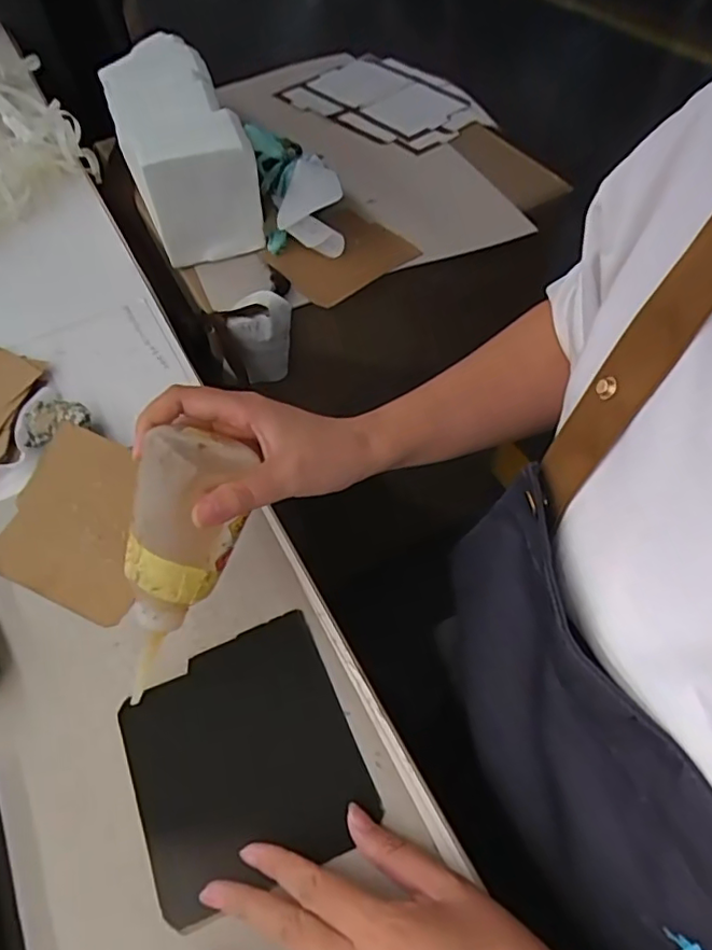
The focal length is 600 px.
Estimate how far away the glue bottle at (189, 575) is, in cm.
34.8
